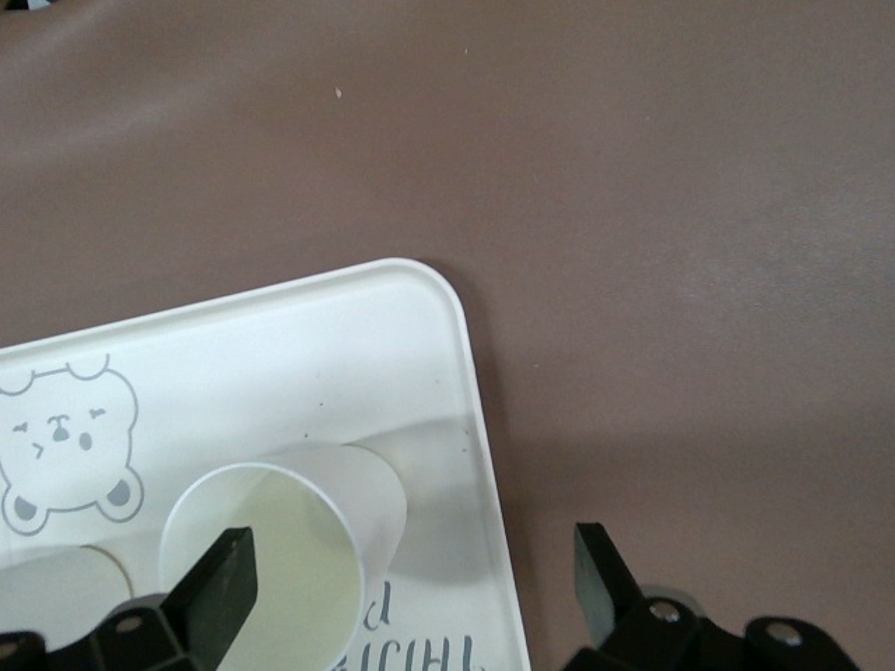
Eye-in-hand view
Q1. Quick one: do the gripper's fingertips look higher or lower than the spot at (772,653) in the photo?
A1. higher

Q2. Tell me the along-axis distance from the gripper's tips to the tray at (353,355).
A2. 10.0 centimetres

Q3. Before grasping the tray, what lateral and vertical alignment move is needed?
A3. 3.5 centimetres left, 4.0 centimetres up

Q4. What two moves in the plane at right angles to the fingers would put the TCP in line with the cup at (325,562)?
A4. 4.7 centimetres left, 5.5 centimetres down

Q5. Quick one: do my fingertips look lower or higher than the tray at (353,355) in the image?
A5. lower

